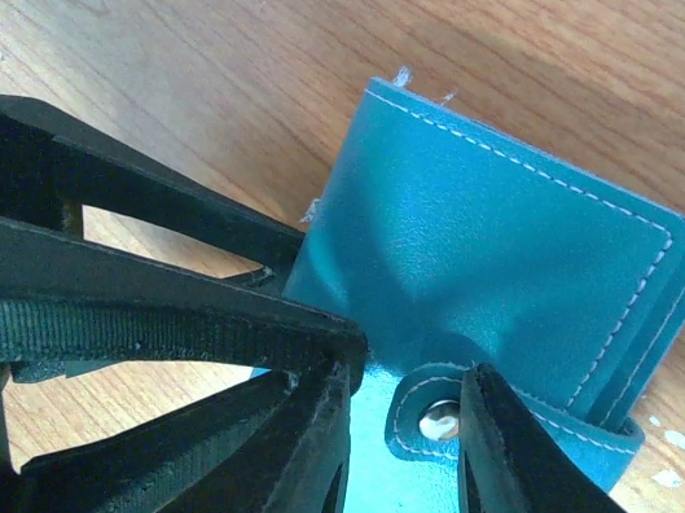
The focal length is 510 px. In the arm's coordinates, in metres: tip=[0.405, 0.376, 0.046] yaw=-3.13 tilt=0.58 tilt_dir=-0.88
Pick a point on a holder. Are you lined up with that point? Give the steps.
Holder: at (506, 237)
Going straight down, the gripper lands at: (424, 368)
Gap right in the image ≈ 0.016 m
Gap up in the image ≈ 0.027 m
Image right, in the arm's axes = (cos(yaw), sin(yaw)) = (cos(-3.13), sin(-3.13)) = (-1.000, -0.012)
Image up, in the arm's axes = (-sin(yaw), cos(yaw)) = (0.012, -1.000)
Move = gap right · image right + gap up · image up = 0.016 · (-1.000, -0.012) + 0.027 · (0.012, -1.000) = (-0.016, -0.027) m
New position = tip + move = (0.405, 0.376) + (-0.016, -0.027) = (0.389, 0.349) m
Distance to move = √((-0.016)² + (-0.027)²) = 0.031 m
Lined up (within 0.02 m)? 0.031 ≥ 0.02, so no
